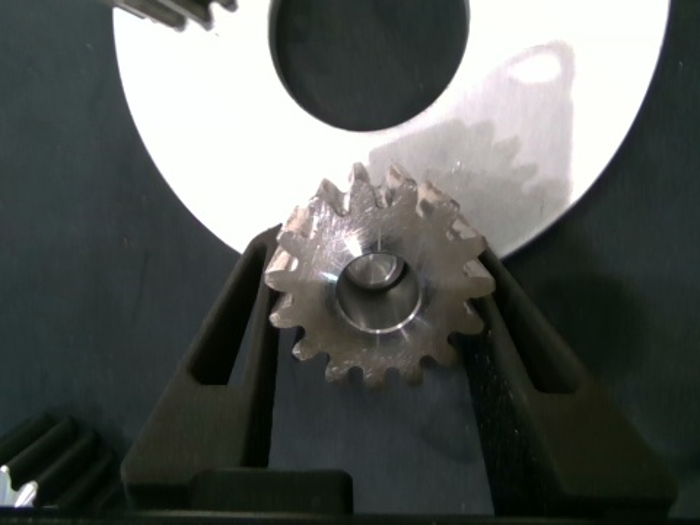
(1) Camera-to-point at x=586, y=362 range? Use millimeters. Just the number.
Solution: 141
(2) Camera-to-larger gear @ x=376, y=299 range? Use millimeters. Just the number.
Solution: 104
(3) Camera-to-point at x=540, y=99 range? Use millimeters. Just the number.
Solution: 121
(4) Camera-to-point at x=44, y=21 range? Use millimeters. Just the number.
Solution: 135
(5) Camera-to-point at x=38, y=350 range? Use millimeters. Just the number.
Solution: 162
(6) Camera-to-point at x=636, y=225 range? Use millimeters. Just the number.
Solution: 130
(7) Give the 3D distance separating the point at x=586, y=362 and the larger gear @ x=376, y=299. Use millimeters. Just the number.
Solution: 76
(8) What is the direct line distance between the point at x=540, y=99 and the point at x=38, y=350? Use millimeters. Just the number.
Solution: 179
